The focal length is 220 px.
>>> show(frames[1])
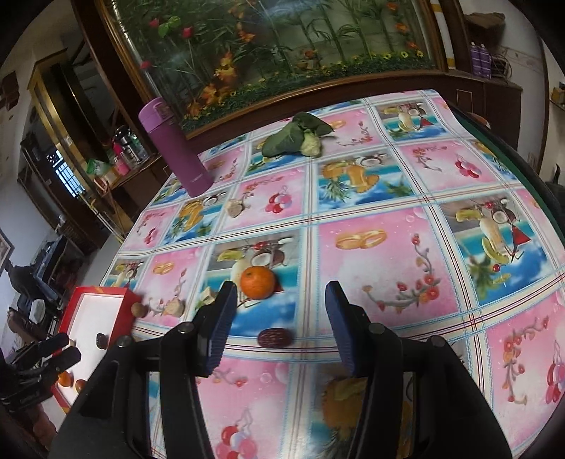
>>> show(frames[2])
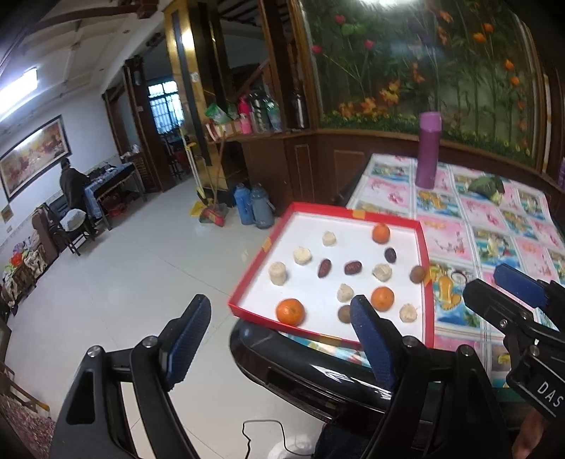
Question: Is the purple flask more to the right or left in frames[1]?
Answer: left

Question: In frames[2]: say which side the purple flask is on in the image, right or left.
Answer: right

